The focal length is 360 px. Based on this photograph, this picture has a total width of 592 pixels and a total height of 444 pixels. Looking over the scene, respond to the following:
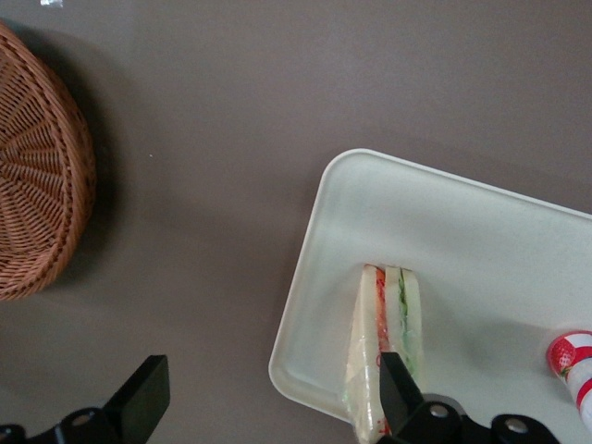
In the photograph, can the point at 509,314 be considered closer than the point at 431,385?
Yes

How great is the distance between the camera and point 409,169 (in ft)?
0.98

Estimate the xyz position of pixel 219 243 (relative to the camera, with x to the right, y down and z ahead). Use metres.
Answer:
(-0.079, 0.017, 0.361)

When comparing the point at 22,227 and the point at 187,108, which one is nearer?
the point at 187,108

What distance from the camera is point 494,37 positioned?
0.864 ft

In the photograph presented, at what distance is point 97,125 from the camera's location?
358 millimetres

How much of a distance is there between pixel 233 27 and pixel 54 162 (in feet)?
0.77

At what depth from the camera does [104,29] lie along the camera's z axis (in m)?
0.33

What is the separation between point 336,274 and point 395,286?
0.183 ft

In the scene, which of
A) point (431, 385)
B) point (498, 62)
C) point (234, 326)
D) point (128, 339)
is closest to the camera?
point (498, 62)

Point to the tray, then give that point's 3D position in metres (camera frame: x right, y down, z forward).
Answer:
[481,240], at (0.153, 0.011, 0.299)

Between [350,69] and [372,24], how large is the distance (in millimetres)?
36

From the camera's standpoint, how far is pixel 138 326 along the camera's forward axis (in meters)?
0.41

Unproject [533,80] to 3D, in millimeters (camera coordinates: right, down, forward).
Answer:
(174, -109, 264)

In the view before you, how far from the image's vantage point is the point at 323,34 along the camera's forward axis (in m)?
0.29

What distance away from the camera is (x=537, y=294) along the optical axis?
30.0 cm

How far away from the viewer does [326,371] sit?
36.8 cm

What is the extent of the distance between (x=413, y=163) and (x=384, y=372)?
204 mm
